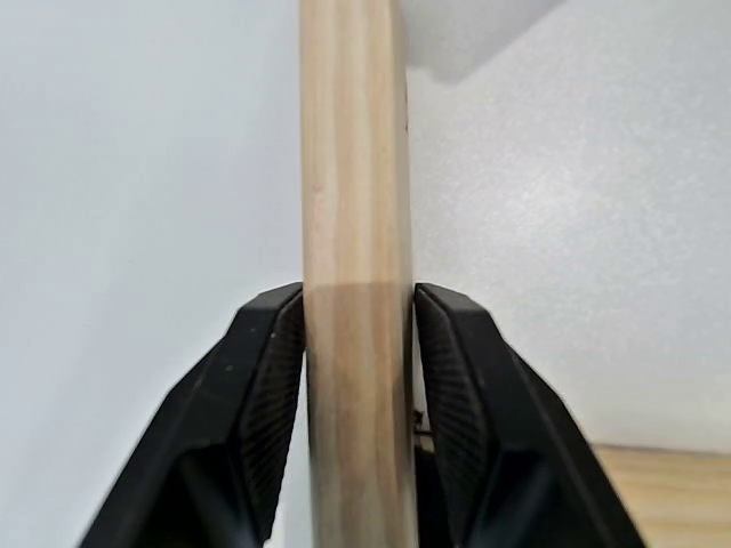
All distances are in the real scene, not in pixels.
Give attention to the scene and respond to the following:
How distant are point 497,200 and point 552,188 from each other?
1.5 centimetres

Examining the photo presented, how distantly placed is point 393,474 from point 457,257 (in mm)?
61

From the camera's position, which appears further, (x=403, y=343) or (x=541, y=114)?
(x=541, y=114)

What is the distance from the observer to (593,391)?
3.66 inches

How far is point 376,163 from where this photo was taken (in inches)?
3.38

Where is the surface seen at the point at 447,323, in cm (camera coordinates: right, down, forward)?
(1.7, 0.8, 7.2)

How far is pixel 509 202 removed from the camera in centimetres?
10.2

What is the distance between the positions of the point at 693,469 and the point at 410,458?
0.070m

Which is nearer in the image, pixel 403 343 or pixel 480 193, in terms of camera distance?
pixel 403 343

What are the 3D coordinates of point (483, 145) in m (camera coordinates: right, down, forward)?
(0.036, -0.042, 0.105)

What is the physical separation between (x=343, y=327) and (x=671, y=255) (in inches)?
3.41

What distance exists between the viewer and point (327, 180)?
8.5 cm

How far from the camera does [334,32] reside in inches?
3.55

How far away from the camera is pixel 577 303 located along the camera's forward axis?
9.6 cm

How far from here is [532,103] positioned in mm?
102

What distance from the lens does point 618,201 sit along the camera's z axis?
0.313 ft

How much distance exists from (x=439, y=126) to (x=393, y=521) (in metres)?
0.107

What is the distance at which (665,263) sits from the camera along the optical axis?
3.59 inches

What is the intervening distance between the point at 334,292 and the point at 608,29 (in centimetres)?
10.8

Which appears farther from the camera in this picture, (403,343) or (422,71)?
(422,71)

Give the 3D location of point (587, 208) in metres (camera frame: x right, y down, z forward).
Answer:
(0.063, -0.021, 0.097)
